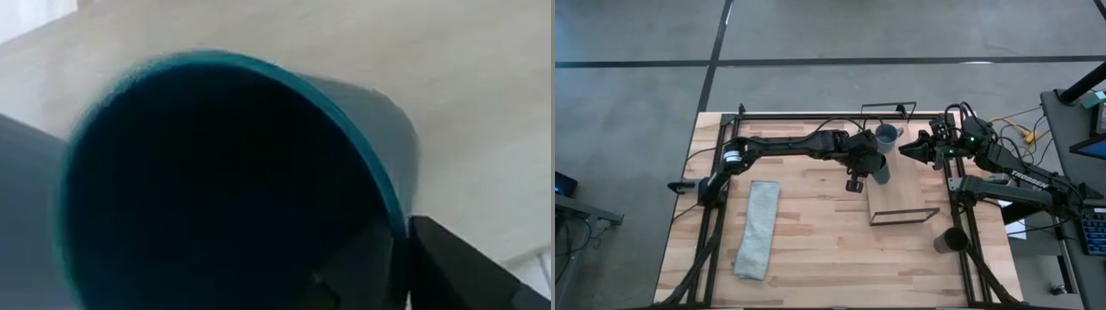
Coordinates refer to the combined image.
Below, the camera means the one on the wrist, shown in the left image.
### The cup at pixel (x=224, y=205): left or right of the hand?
Left

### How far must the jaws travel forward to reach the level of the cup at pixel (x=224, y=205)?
~55 millimetres

